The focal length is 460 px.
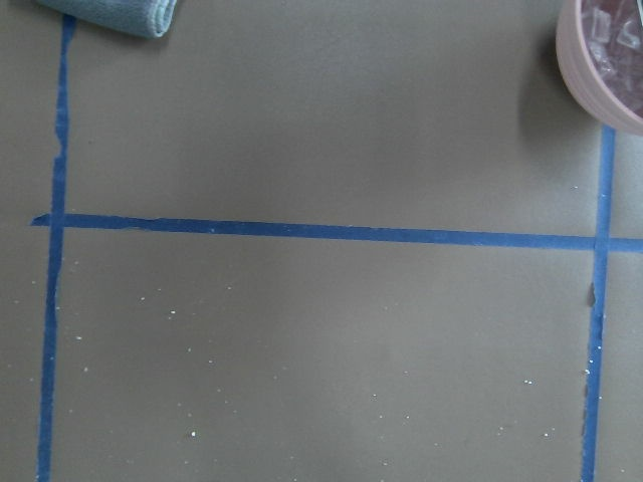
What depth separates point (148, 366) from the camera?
0.340 meters

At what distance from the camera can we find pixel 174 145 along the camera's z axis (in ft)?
1.113

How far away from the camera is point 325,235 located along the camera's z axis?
13.45 inches

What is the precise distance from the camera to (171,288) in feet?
1.116

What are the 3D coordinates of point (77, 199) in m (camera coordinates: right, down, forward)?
(-0.178, -0.029, 0.338)

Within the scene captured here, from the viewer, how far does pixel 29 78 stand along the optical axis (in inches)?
13.26

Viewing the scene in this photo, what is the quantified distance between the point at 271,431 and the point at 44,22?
342mm

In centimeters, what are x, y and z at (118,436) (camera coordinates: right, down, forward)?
(-15.0, 14.5, 34.0)

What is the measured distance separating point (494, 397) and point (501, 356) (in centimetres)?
3.0

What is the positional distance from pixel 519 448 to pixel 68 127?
408 mm

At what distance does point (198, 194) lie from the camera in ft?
1.115

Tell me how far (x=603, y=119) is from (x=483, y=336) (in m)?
0.169

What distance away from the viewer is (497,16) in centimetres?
34.3

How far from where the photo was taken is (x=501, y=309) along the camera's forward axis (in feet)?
1.130

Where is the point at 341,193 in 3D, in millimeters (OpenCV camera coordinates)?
(13, -34, 342)

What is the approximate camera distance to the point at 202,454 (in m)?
0.342

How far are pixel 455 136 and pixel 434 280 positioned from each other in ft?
0.354

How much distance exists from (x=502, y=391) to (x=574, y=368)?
56mm
